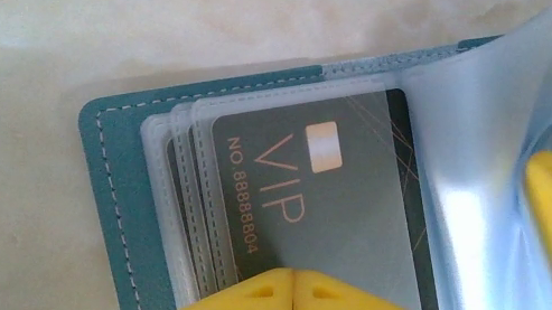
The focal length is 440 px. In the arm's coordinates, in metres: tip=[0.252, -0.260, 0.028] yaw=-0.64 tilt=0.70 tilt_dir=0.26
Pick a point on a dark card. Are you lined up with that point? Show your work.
Dark card: at (330, 197)
Spot straight below the gripper: (262, 276)
Offset right in the picture ≈ 0.012 m
Offset up in the picture ≈ 0.020 m
Picture right, in the arm's axes = (cos(yaw), sin(yaw)) = (cos(-0.64), sin(-0.64)) = (0.802, -0.597)
Picture up, in the arm's axes = (-sin(yaw), cos(yaw)) = (0.597, 0.802)
Move = offset right · picture right + offset up · picture up = 0.012 · (0.802, -0.597) + 0.020 · (0.597, 0.802) = (0.022, 0.009) m
New position = tip + move = (0.252, -0.260) + (0.022, 0.009) = (0.274, -0.251) m
Length of the move = √(0.022² + 0.009²) = 0.024 m
Lined up (within 0.02 m)? 0.024 ≥ 0.02, so no
